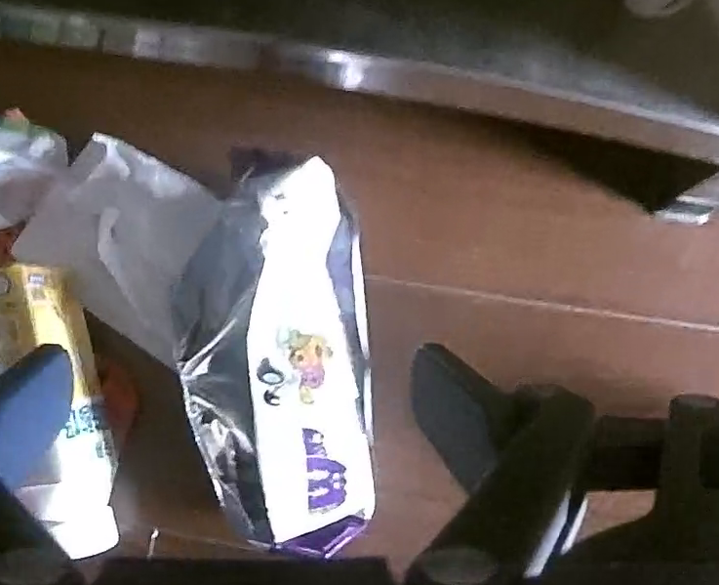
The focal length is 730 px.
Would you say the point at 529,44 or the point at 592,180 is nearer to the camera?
the point at 529,44

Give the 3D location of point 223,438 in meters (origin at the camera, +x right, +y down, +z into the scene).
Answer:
(-0.053, 0.059, 0.282)

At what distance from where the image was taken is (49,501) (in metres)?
0.27

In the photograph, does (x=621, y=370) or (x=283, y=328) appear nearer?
(x=283, y=328)

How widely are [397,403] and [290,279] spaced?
0.09 m

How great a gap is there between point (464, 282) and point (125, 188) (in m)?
0.17

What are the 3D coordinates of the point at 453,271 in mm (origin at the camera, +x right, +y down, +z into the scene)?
(46, -9, 354)

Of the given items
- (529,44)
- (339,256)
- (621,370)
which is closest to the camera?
(529,44)

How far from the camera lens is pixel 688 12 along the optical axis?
273mm

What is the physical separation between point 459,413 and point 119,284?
0.24 meters

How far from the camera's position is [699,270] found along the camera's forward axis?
1.227 feet

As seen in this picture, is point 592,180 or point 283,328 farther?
point 592,180

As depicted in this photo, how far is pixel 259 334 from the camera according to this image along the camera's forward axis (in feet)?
0.93

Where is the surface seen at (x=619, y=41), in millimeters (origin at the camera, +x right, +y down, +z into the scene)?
(109, -97, 270)

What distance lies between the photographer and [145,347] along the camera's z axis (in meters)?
0.32

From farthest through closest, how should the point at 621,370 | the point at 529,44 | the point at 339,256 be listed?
the point at 621,370
the point at 339,256
the point at 529,44

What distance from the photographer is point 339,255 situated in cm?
30.7

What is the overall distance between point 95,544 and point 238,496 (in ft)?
0.23

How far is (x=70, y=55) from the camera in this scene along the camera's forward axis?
33.6 centimetres

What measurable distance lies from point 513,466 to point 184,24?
224 millimetres

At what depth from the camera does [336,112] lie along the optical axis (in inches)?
13.96

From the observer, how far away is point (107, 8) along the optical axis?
246 millimetres

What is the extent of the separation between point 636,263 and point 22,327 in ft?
0.99
